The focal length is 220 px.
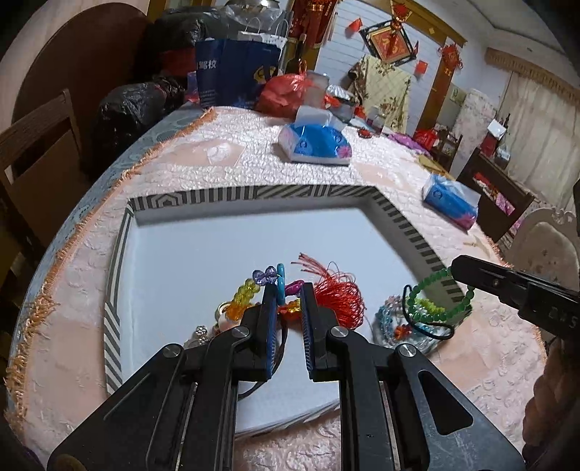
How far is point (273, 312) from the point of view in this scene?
9.6 cm

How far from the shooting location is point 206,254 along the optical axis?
210 millimetres

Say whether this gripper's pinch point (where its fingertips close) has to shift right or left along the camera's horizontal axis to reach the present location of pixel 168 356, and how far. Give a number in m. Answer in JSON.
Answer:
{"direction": "left", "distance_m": 0.041}

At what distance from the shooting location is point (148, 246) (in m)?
0.200

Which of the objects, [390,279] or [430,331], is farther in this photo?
[390,279]

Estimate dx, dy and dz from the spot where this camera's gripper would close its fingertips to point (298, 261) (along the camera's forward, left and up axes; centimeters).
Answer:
(9.7, -1.2, 1.0)

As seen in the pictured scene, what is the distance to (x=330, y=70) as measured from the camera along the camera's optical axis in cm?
209.0

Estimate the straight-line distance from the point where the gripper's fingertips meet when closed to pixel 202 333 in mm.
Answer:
75

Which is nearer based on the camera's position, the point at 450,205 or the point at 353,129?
the point at 450,205

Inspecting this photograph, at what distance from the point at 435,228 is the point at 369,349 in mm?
372

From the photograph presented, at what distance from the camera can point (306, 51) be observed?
1.879 m

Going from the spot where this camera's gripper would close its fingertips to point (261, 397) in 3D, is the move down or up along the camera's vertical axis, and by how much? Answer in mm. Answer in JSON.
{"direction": "down", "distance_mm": 80}

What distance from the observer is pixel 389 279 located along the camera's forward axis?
0.764 ft

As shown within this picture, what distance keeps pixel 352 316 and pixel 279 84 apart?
2.190 ft

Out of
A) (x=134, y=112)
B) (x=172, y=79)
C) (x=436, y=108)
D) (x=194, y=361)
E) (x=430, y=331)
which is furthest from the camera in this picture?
(x=436, y=108)

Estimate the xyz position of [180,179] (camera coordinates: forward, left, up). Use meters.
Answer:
(0.296, 0.156, 0.085)

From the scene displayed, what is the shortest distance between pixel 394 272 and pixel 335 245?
0.079m

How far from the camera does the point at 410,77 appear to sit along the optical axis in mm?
2104

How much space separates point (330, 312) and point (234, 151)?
1.213ft

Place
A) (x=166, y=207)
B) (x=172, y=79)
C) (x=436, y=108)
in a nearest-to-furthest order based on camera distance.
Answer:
(x=166, y=207) → (x=172, y=79) → (x=436, y=108)

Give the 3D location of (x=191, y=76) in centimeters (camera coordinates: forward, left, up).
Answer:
(69.9, 40.3, 67.9)

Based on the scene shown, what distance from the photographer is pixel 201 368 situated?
63 mm

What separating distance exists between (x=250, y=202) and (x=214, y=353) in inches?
8.18

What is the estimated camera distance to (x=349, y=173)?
41.5cm

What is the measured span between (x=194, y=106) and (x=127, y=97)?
0.248 metres

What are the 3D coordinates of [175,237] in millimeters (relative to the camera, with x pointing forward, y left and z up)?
(216, 117, 0)

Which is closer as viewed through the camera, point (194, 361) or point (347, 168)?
point (194, 361)
